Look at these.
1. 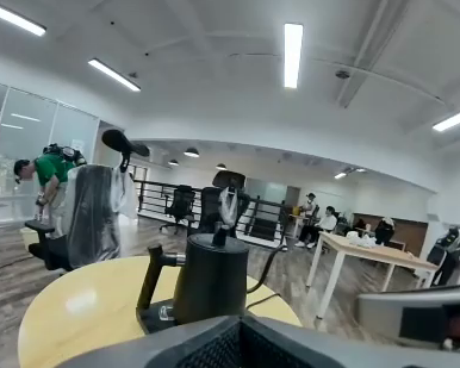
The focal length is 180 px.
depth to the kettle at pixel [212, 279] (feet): 0.8
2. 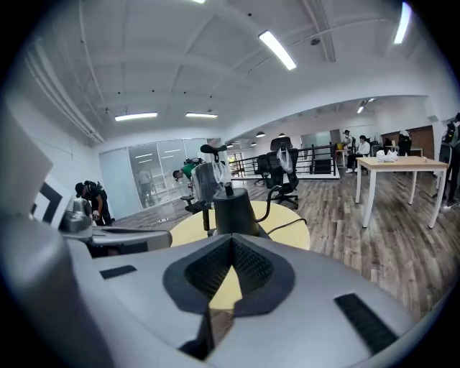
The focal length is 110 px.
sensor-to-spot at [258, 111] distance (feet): 11.8
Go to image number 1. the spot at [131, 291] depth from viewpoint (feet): 1.2
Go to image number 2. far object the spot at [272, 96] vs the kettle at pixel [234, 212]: spot at [272, 96]
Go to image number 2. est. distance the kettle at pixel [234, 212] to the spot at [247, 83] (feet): 14.9
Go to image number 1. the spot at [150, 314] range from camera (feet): 0.8
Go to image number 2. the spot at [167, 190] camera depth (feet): 12.7
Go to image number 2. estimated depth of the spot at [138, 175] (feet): 10.7
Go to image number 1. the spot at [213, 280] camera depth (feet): 0.7
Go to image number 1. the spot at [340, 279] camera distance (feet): 7.6
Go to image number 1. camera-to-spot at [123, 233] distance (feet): 9.3
